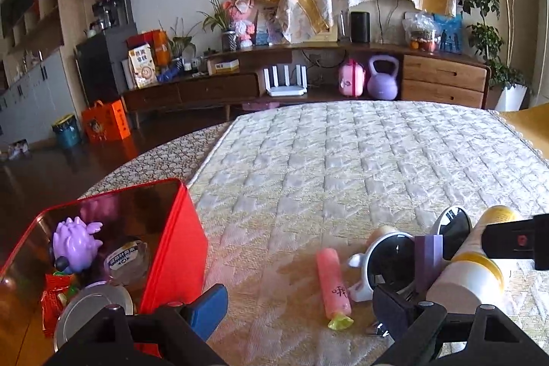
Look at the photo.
Prompt: A bar sliding in from the right side of the image would reach which one last, the pink tube or the yellow-and-white bottle seen at 469,277?
[A] the pink tube
[B] the yellow-and-white bottle
Response: [A] the pink tube

Prompt: To make the yellow-and-white bottle seen at 469,277 bump the purple toy by a sideways shove, should the shove go rightward or leftward, as the camera sees it?
[A] leftward
[B] rightward
Response: [A] leftward

Prompt: Is less or more of the purple toy found on the photo's left half than on its right half?
[A] less
[B] more
Response: [B] more

